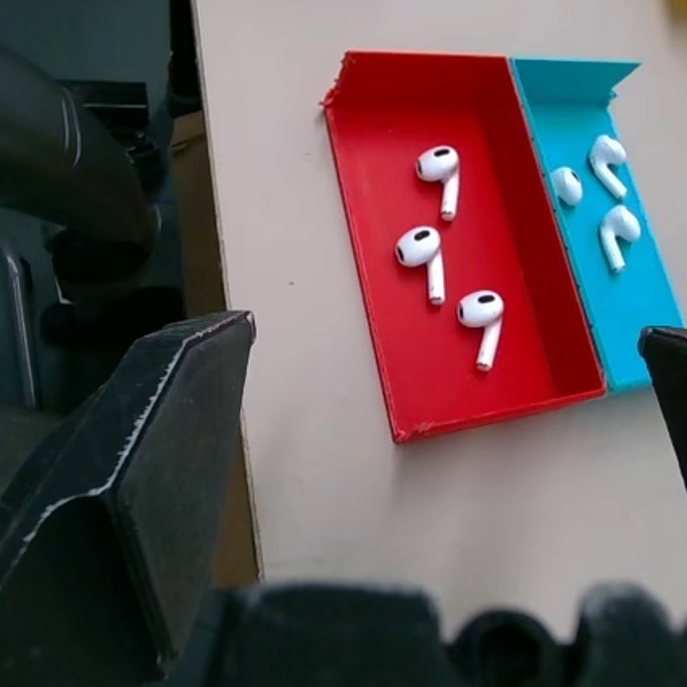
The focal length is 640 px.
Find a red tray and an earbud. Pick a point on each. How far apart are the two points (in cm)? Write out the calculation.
Red tray: pixel (394, 105), depth: about 27.4 cm
Earbud: pixel (481, 308), depth: about 24.4 cm
Offset in the image plane: about 9.3 cm
Depth offset = 27.4 - 24.4 = 3.0 cm
Straight-line distance = sqrt(offset in the image plane^2 + depth offset^2) = sqrt(9.3^2 + 3.0^2) = 9.8 cm
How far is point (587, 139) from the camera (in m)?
0.31
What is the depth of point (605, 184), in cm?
29.8
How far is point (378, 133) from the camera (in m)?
0.27
